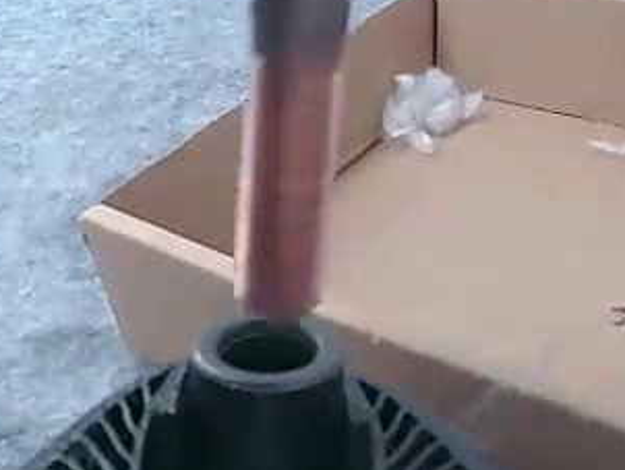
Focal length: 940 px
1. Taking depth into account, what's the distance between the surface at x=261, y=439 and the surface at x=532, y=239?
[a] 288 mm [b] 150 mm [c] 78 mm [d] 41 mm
[b] 150 mm
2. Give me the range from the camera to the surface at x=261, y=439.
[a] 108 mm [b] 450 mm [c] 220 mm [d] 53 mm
[a] 108 mm
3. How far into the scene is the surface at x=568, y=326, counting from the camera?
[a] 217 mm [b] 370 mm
[a] 217 mm
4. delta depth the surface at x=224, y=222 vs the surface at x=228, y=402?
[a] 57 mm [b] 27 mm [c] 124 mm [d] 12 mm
[c] 124 mm
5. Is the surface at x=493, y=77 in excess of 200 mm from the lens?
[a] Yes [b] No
[a] Yes
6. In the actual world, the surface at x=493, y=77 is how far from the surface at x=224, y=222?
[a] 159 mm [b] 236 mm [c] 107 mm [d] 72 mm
[c] 107 mm
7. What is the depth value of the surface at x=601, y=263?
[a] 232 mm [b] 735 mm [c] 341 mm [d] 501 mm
[a] 232 mm
